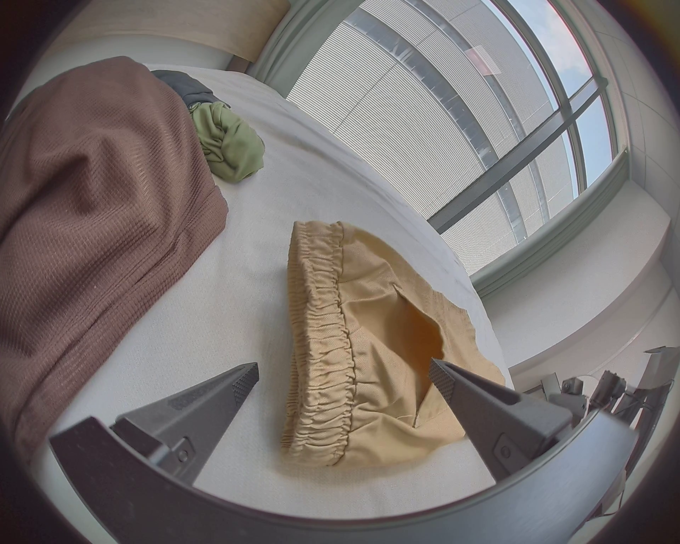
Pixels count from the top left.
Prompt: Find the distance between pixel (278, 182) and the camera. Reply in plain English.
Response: Seen from the camera, pixel (278, 182) lies at a depth of 224 mm.

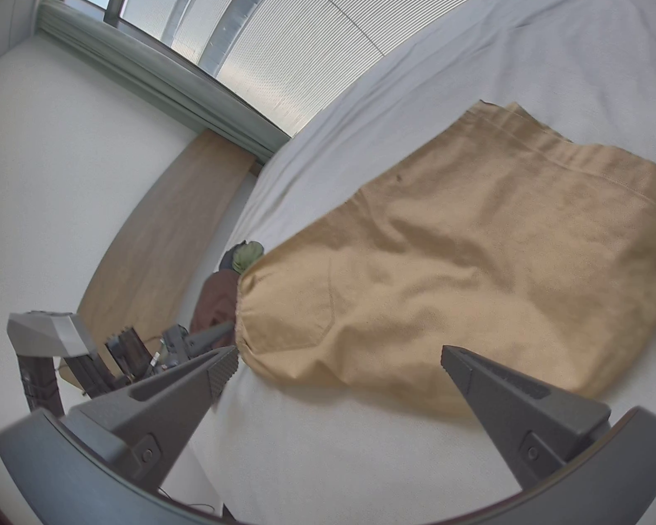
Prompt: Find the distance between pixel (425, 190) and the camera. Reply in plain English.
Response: Seen from the camera, pixel (425, 190) lies at a depth of 199 mm.

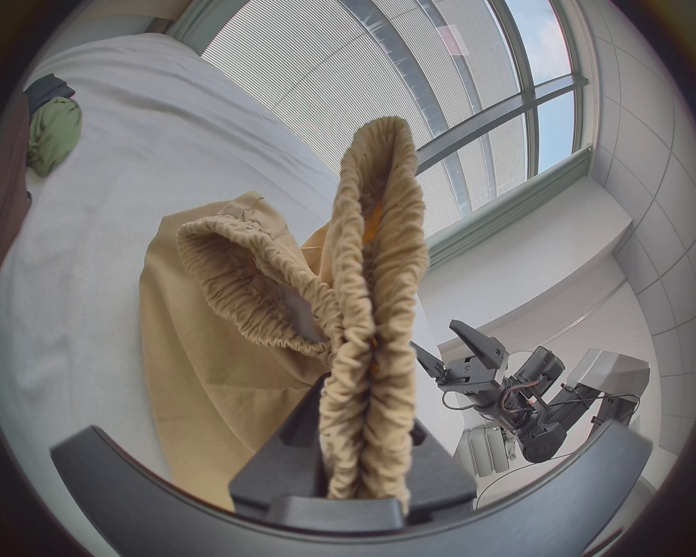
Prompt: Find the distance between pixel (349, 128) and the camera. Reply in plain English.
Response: Seen from the camera, pixel (349, 128) lies at a depth of 940 mm.

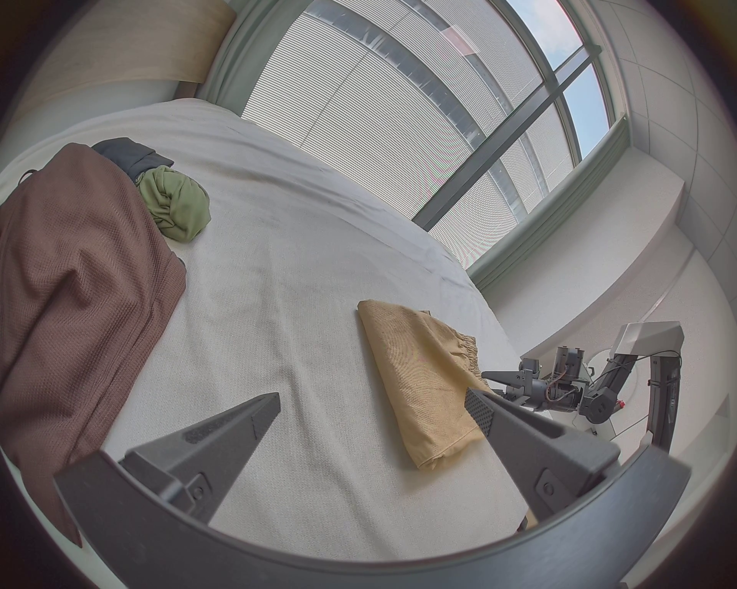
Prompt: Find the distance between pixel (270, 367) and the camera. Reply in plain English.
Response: Seen from the camera, pixel (270, 367) lies at a depth of 176 mm.

